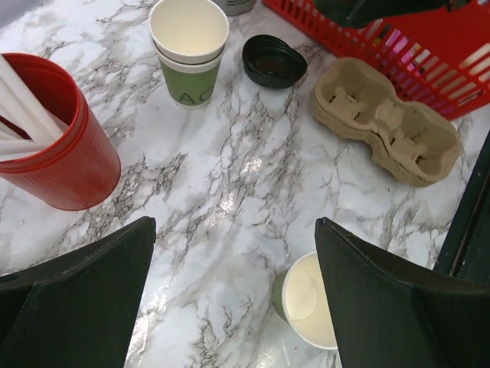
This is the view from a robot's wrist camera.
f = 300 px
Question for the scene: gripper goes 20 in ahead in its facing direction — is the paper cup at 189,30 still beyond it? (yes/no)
No

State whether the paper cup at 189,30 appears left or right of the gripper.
Left

